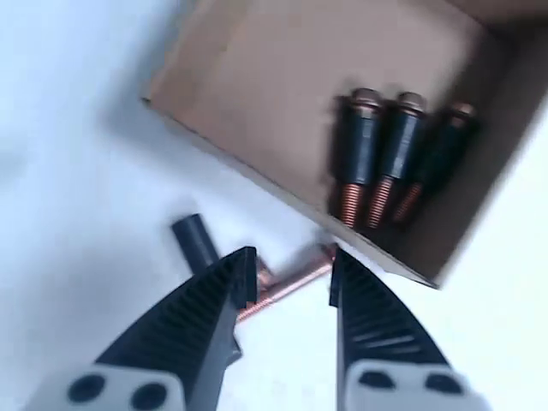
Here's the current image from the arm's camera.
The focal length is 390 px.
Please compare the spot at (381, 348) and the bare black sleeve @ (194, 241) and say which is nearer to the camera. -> Closer: the spot at (381, 348)
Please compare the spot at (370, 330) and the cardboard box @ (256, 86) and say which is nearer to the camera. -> Closer: the spot at (370, 330)
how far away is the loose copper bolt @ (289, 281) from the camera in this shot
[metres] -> It's 0.209 metres away.
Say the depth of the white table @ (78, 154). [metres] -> Maybe 0.214 metres.
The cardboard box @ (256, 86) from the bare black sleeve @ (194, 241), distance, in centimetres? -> The distance is about 9.3 centimetres.
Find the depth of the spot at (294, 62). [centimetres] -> 22.0 centimetres.
